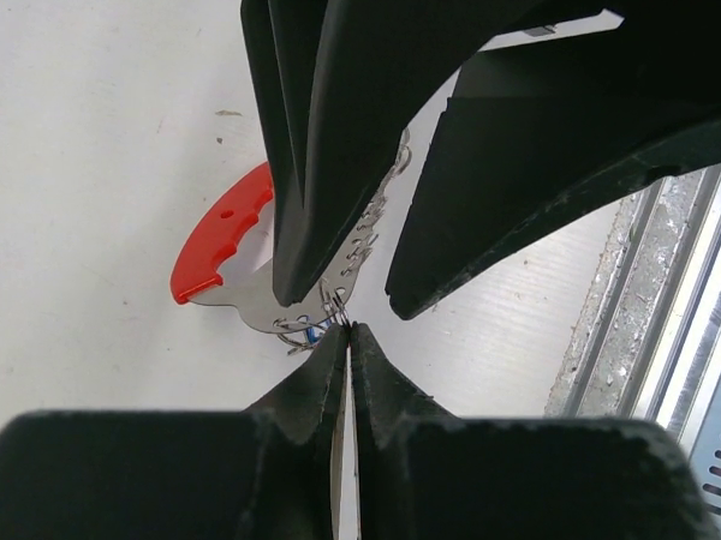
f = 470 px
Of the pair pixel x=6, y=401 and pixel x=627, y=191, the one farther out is pixel x=6, y=401.
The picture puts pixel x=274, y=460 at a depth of 3.5 cm.
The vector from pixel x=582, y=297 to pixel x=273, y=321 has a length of 19.4 cm.
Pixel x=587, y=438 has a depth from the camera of 3.3 cm.
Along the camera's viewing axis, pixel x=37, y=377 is 27.4 cm out.
